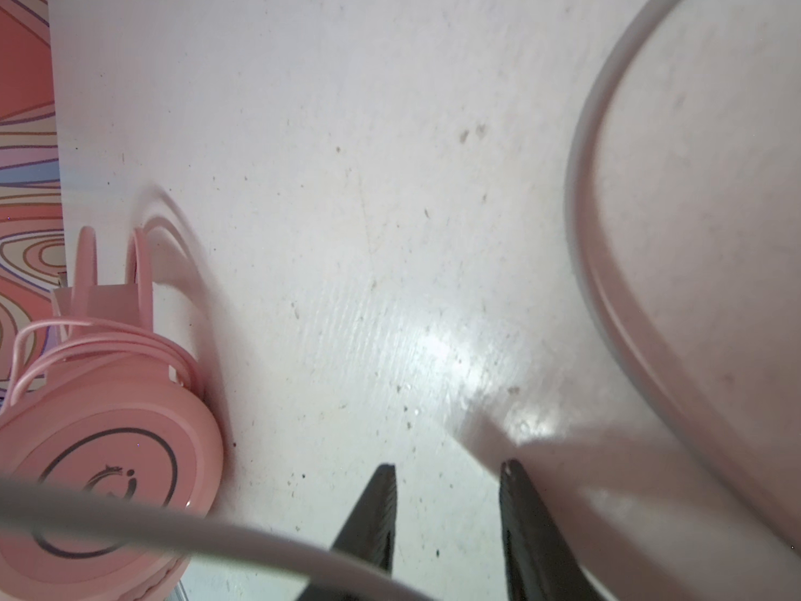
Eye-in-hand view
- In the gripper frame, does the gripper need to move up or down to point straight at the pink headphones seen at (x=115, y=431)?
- It's down.
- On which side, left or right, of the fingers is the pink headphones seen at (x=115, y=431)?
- Should be left.
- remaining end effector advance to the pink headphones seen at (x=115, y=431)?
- 2.6 inches in the pointing direction.
